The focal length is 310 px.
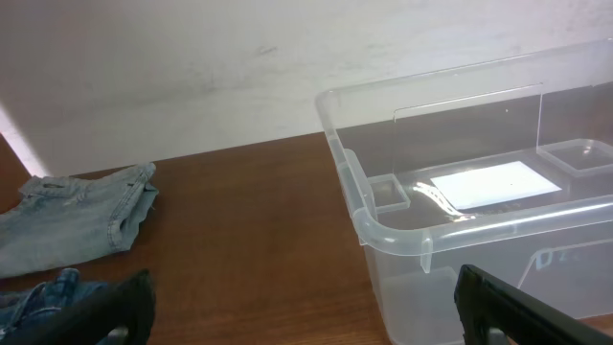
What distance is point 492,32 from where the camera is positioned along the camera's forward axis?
554mm

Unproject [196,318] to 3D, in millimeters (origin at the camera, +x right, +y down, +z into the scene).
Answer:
(-107, 141, 300)

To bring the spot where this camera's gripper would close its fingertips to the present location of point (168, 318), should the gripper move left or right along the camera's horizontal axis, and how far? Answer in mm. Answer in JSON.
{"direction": "left", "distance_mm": 137}

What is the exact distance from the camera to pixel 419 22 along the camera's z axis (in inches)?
21.38

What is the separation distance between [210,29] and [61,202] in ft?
1.214

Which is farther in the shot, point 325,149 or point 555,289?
point 325,149

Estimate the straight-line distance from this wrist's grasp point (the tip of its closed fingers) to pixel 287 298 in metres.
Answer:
0.226

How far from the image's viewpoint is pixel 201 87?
0.586m

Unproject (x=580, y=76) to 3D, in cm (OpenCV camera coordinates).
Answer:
(34.5, -12.3, 38.9)

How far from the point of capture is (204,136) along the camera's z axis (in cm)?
63.3

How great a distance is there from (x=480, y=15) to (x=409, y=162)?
1.055ft

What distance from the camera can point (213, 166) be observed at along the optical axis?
1.918 ft

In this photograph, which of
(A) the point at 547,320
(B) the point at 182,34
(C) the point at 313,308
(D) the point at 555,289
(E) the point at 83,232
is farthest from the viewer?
(B) the point at 182,34

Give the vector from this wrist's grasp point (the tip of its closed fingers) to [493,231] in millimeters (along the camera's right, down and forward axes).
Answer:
(110, 0, 86)

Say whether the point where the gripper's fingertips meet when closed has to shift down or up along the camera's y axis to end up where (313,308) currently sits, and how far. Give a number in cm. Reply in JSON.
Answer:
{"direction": "down", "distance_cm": 9.1}

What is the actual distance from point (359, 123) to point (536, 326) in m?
0.358

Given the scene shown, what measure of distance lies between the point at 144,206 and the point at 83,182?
15.7 centimetres

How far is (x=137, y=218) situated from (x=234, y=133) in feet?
0.868

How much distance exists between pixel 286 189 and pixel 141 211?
210 millimetres

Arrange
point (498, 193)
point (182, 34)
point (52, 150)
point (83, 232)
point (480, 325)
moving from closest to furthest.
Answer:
point (480, 325)
point (498, 193)
point (83, 232)
point (182, 34)
point (52, 150)

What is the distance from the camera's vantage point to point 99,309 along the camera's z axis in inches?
2.79

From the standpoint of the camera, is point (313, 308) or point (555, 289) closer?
point (555, 289)

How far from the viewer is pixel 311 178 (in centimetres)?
48.7

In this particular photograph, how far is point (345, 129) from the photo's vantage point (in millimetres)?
409

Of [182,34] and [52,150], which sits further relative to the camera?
[52,150]

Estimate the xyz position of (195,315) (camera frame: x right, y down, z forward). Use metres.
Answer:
(-0.110, 0.140, 0.304)

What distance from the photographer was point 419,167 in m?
0.444
